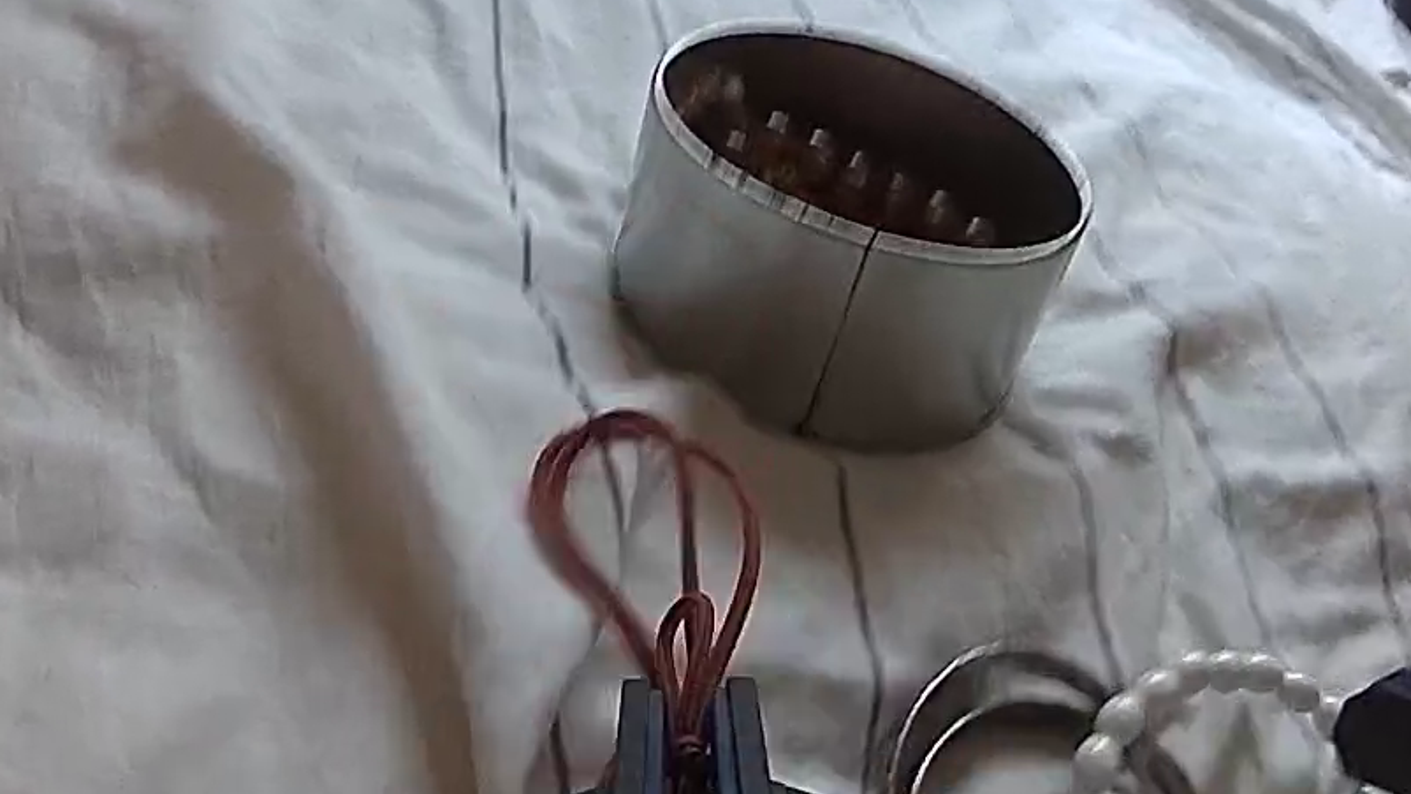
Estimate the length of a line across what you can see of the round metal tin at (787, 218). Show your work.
True size ≈ 8.6 cm
Opposite edges: (637, 150), (1033, 330)
Size in the image = √((1033 − 637)² + (330 − 150)²) = 435 px
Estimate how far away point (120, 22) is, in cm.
20.4
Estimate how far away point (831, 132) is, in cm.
25.7
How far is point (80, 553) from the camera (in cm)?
13.2
